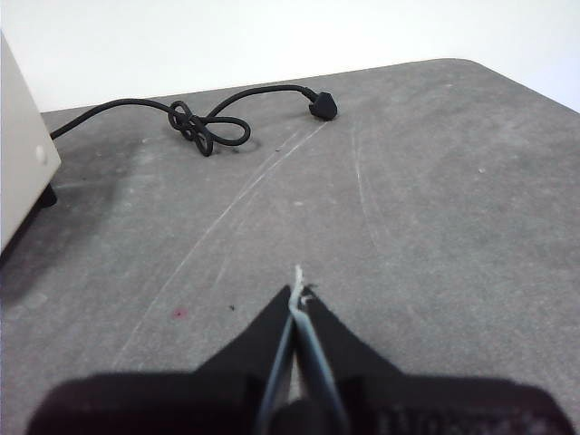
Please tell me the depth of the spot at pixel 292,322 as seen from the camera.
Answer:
approximately 4.2 in
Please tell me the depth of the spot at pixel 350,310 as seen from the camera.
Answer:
approximately 10.8 in
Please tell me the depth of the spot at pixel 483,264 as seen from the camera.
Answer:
approximately 11.8 in
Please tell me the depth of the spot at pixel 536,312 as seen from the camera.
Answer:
approximately 10.3 in
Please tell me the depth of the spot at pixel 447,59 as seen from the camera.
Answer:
approximately 29.3 in
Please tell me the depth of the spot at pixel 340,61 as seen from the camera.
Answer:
approximately 28.5 in
